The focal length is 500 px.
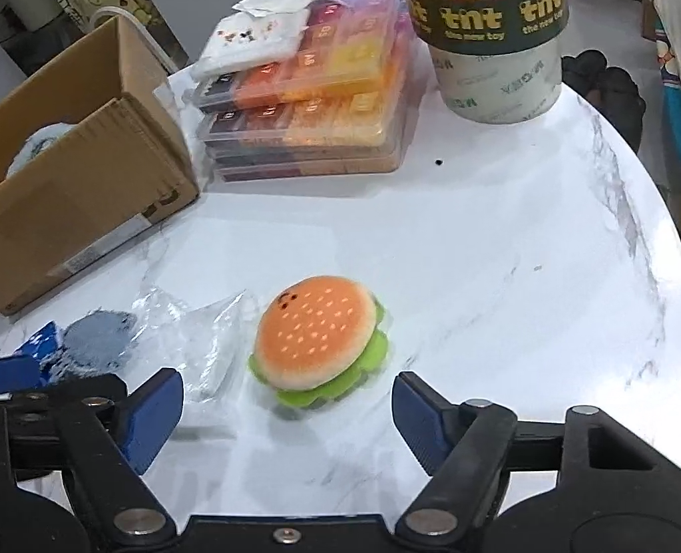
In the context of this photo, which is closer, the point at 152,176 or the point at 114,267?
the point at 152,176

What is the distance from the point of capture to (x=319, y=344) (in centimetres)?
20.9

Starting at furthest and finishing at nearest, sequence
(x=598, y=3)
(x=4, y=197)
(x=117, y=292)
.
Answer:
1. (x=598, y=3)
2. (x=117, y=292)
3. (x=4, y=197)

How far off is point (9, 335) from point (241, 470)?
244 mm

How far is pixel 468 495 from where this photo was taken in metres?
0.066

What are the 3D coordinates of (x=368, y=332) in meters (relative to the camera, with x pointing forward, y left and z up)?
(0.213, -0.012, -0.024)

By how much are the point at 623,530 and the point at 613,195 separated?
0.226 m

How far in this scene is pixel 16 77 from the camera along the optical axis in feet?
4.869

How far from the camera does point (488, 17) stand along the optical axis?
22.2cm

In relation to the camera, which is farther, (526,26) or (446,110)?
(446,110)

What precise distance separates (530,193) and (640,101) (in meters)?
1.133

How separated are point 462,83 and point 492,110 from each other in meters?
0.025

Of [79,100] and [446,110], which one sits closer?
[446,110]

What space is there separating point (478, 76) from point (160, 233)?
0.765 ft

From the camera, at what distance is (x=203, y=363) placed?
23.0cm

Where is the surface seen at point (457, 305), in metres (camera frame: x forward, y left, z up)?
(0.235, -0.056, -0.014)

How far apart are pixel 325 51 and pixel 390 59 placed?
0.039 metres

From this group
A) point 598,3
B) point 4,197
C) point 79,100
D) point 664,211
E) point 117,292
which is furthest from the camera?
point 598,3

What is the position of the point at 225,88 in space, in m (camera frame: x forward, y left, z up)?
(0.293, 0.071, 0.120)

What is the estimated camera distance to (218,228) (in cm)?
31.3

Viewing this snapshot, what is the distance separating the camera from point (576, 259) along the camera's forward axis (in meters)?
0.226

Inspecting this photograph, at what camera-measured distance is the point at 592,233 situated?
23.0cm

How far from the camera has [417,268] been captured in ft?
0.828
